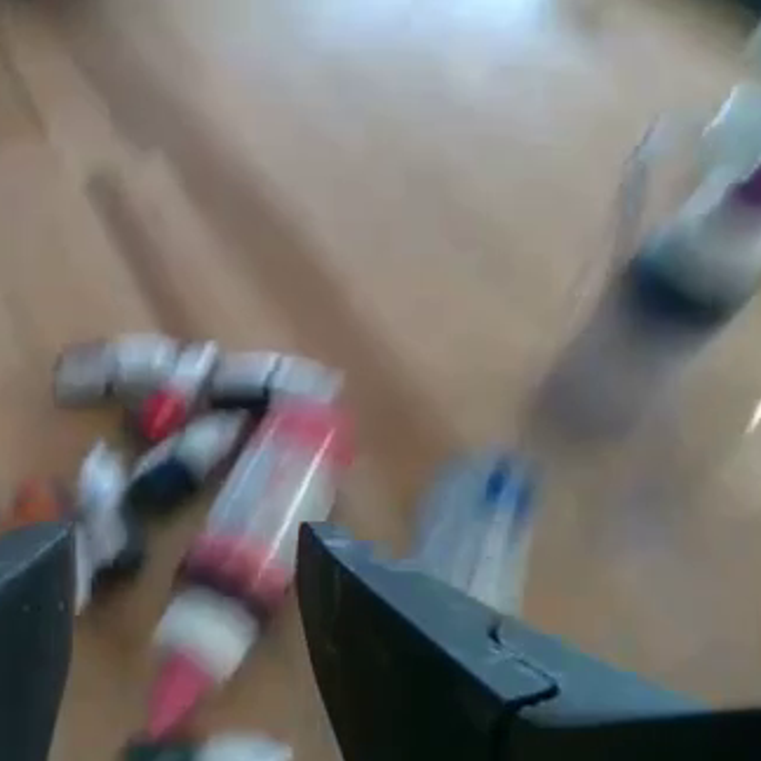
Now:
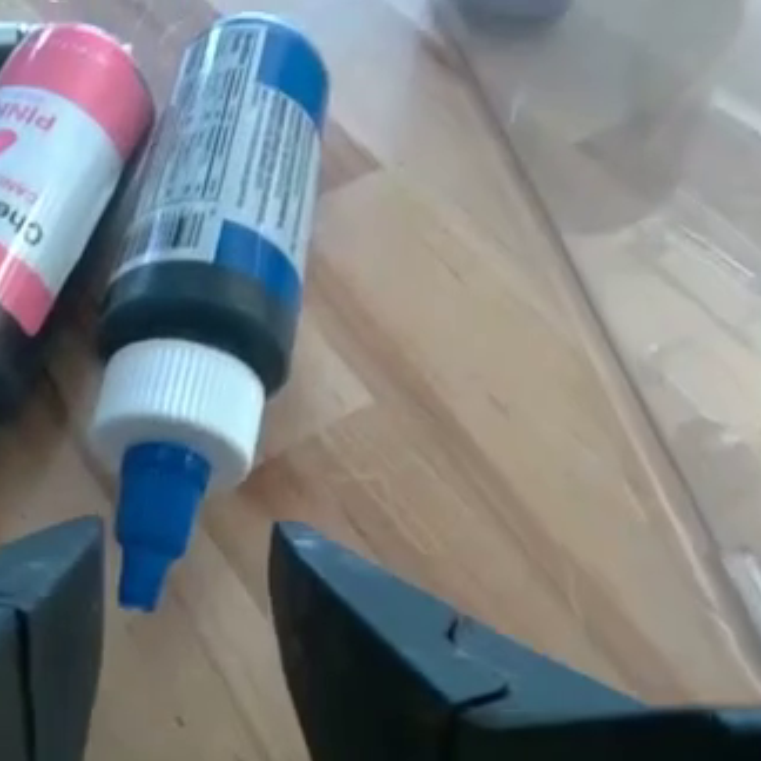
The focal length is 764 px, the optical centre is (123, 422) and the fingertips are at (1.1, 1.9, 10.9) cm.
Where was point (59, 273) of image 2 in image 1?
[294, 550]
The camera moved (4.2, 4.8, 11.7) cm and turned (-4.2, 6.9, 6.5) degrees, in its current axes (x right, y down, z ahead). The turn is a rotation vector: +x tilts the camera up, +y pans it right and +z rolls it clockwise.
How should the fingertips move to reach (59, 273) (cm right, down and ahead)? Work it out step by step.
In image 1: (294, 550)
Lens distortion: small
Corrected for the turn = (294, 550) rotated by (4.2, -6.9, -6.5) degrees = (208, 477)
Parallax in y = 477 - 273 = 204 px
Pixels from centre = 477 - 422 = 55 px
Depth = (focal length × move down - pixels from centre × move ahead) / parallax = (764 × 4.8 - 55 × 11.7) / 204 = (3667.2 - 643.5) / 204 = 3023.7 / 204 = 14.8 cm
Right of the camera = (x - centre x) × depth / focal length = (59 - 123) × 14.8 / 764 = -1.2 cm
Down from the camera = (y - centre y) × depth / focal length = (273 - 422) × 14.8 / 764 = -2.9 cm
From the fingertips = (right, down, depth) - fingertips = (-1.2, -2.9, 14.8) - (1.1, 1.9, 10.9) = (-2.3, -4.8, 3.9) cm
Is that point where the fingertips would close? no
